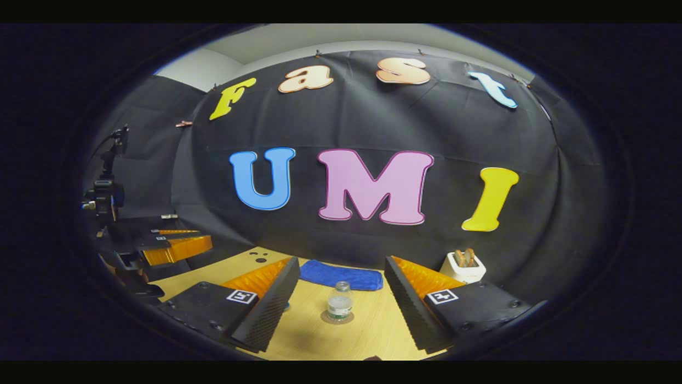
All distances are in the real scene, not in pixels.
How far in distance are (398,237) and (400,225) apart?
6.2 cm

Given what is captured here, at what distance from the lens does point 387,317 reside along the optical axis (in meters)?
0.38

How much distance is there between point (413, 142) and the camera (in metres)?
0.49

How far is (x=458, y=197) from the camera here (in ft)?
1.63

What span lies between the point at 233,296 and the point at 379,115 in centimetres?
59.8

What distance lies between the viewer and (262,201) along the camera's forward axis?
0.69m

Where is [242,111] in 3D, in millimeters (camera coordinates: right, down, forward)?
(-470, -454, 585)

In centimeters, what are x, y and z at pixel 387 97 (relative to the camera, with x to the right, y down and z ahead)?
(15.8, -38.3, 47.0)

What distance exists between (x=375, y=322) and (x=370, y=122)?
2.470 feet

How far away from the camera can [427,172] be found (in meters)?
0.51

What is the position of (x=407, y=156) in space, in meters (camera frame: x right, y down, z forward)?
(0.217, -0.135, 0.507)

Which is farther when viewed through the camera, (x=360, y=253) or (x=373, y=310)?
(x=360, y=253)

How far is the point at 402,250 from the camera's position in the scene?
2.015ft

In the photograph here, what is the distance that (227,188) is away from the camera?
2.116ft

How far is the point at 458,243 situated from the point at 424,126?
0.55 m

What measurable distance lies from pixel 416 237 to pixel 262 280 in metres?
0.62

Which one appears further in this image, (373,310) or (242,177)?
(242,177)

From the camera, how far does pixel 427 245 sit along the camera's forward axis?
579 millimetres

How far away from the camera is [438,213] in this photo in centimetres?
53.4

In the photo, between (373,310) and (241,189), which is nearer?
(373,310)

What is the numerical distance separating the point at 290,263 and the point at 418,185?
51.5cm
